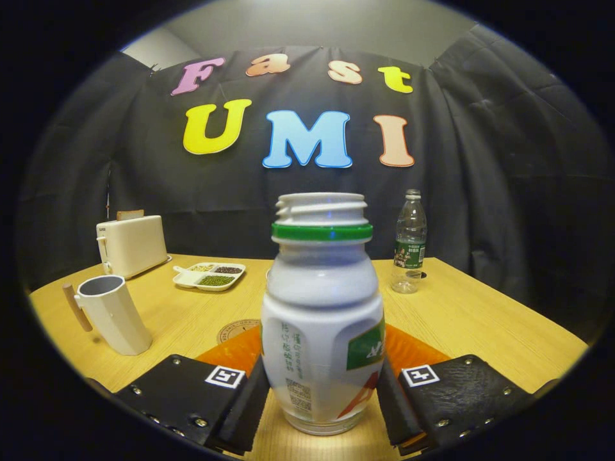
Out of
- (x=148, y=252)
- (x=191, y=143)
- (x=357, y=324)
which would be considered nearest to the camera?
(x=357, y=324)

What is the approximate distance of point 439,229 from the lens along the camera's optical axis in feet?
2.564

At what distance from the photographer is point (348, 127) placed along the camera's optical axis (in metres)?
0.780

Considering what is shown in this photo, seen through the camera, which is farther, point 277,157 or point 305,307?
point 277,157

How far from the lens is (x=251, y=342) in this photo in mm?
102

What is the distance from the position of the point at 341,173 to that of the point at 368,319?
78.8 cm

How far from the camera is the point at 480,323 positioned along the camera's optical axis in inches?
8.25

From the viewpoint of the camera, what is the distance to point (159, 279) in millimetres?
429

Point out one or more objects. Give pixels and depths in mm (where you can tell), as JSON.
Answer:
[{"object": "divided dish", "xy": [209, 276], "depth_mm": 434}, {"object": "cup", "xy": [112, 314]}, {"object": "white juice bottle", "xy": [321, 320], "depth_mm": 65}, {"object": "round coaster", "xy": [237, 330]}, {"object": "wooden table", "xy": [474, 320], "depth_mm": 222}, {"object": "toaster", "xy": [132, 245]}]

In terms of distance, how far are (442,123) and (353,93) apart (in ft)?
1.528

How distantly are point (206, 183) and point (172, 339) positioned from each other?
0.729 meters

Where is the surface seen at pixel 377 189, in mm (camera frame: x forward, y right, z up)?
(799, 279, 191)

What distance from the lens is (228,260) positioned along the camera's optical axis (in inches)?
24.72

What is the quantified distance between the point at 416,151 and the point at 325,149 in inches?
16.21

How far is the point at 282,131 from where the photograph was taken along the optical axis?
2.532ft

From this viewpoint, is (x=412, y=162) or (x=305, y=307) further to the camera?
(x=412, y=162)

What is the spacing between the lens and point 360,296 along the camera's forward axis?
6.9cm

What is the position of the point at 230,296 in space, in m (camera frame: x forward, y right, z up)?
(0.369, -0.152, -0.144)
